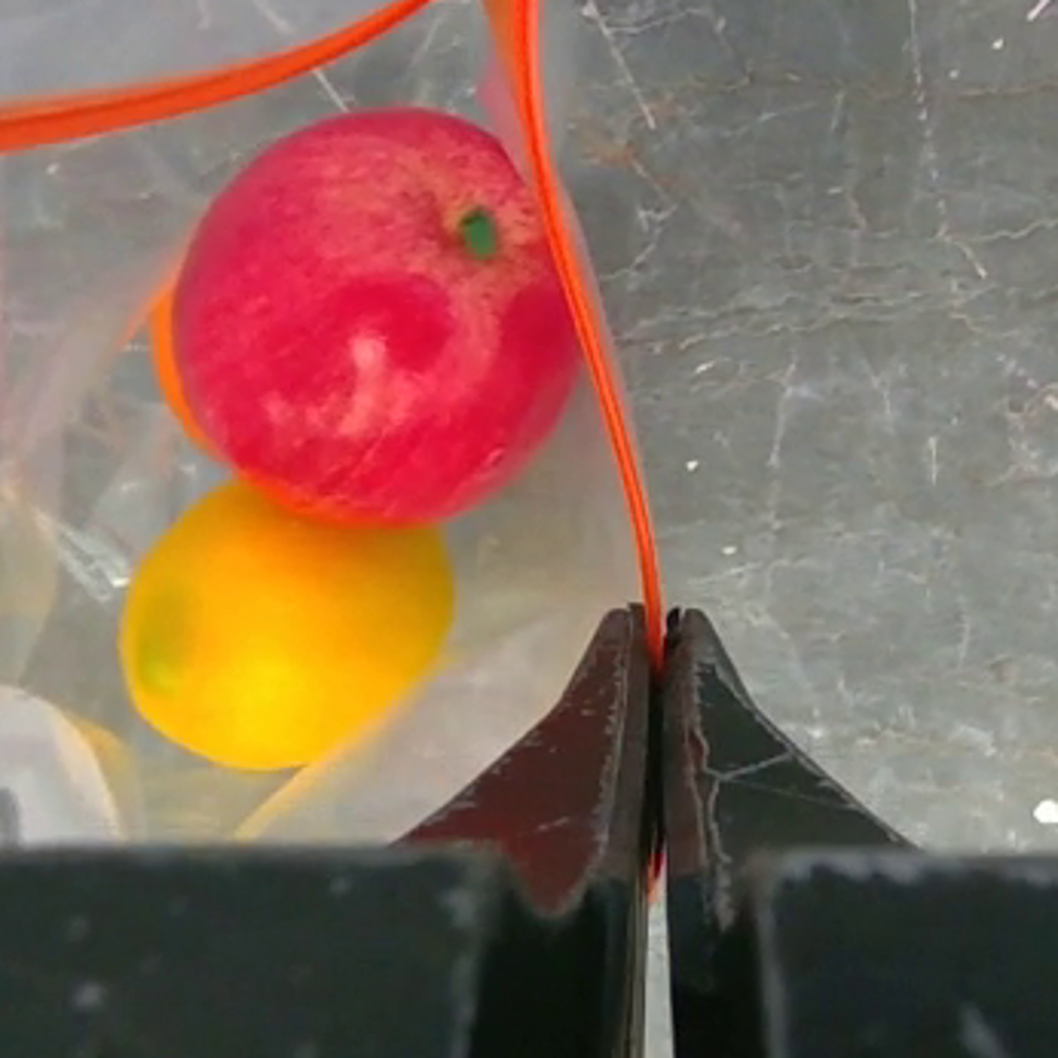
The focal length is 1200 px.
Input: What depth would a depth sensor at the camera report for the red apple at (377, 347)?
Output: Close to 20.6cm.
Input: Can I get the width of the red apple at (377, 347)?
Output: About 6.9cm, judging by the image.
